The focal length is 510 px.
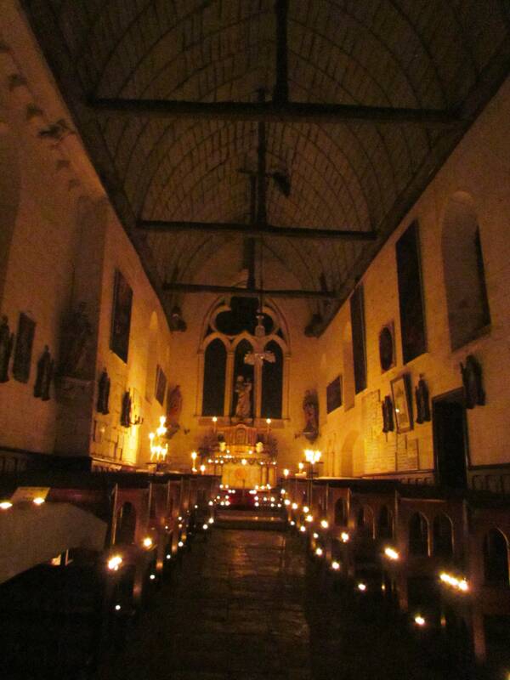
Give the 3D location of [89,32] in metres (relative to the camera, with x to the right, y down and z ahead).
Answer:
(-2.42, -4.50, 7.46)

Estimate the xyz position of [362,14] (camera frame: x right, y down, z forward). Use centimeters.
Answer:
(193, -585, 914)

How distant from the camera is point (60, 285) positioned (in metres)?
8.29

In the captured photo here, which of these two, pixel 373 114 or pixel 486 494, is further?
pixel 373 114

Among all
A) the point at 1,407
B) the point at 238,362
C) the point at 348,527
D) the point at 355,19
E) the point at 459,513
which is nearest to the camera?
the point at 459,513

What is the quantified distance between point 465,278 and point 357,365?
5.05m

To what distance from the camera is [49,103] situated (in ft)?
22.7

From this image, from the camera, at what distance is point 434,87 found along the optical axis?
28.0 ft

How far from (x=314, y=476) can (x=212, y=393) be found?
5.70 metres

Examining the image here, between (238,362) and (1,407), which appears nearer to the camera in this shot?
(1,407)

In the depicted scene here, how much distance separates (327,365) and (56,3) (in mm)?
13335

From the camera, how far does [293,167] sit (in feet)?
48.4

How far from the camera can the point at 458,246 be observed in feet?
28.0

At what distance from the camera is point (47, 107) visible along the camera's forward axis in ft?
22.7

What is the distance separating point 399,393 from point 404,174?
14.1 ft

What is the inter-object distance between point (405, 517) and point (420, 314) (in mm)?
6068

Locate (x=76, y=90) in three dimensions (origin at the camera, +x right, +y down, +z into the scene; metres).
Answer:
(-2.55, -3.55, 7.25)

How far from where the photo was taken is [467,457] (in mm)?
7102

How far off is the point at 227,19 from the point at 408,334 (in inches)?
278

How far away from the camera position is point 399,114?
307 inches

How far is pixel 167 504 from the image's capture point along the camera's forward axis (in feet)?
16.0

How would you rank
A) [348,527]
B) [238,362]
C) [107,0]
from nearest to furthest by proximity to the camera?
[348,527] < [107,0] < [238,362]

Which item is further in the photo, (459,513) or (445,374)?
(445,374)
